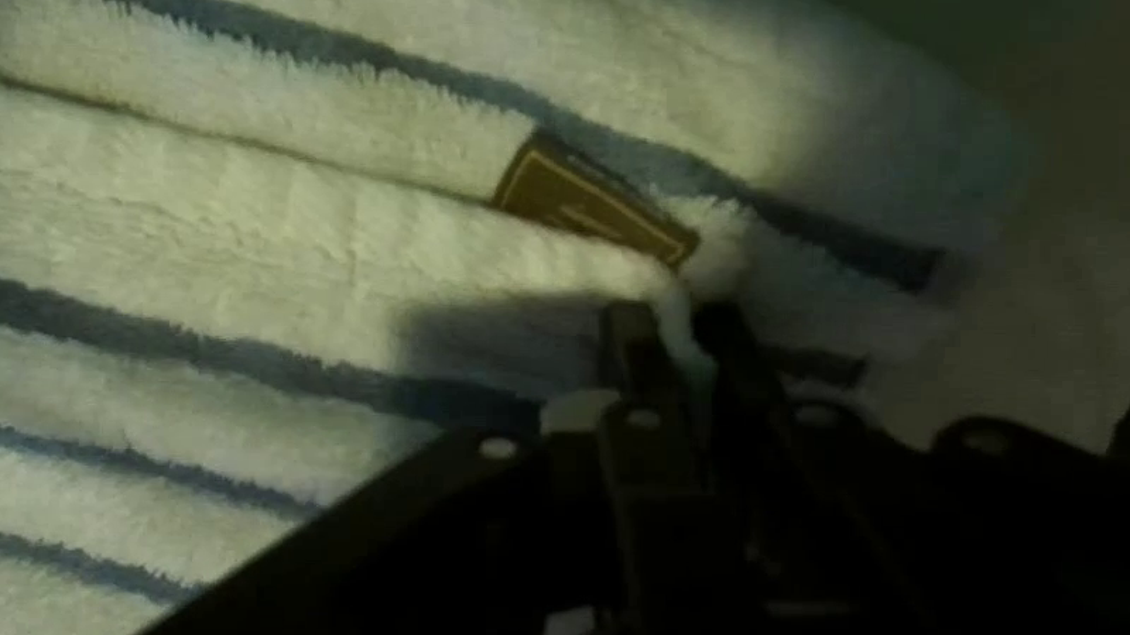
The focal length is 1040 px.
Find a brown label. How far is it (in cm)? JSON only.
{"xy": [593, 199], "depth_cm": 15.8}
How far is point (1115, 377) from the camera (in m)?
0.199
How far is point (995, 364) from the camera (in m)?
0.187
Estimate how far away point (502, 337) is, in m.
0.163
